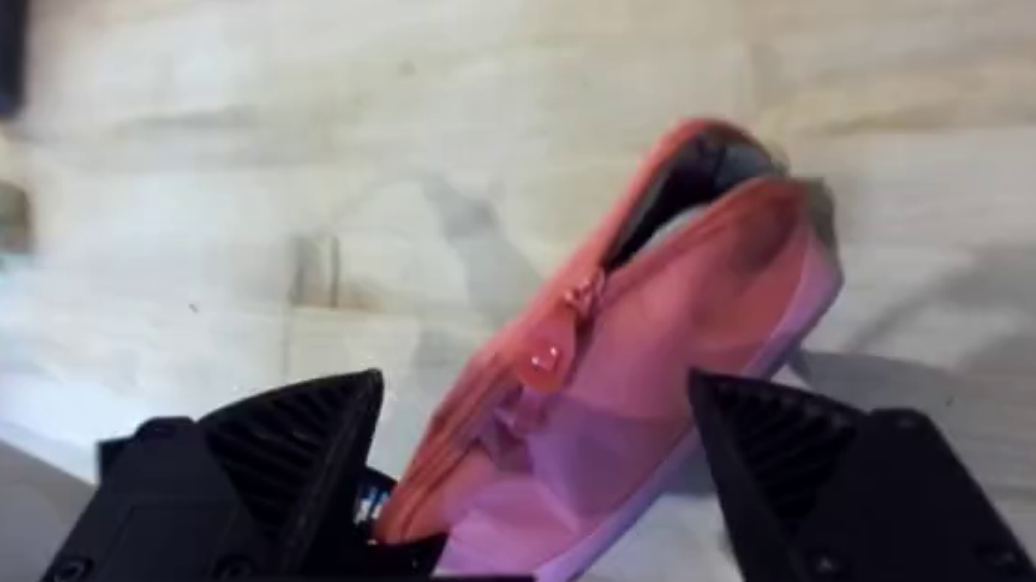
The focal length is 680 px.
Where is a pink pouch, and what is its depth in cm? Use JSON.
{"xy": [697, 286], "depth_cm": 22.6}
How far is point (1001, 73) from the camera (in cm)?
25.0
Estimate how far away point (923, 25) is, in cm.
26.4
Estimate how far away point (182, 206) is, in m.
0.508
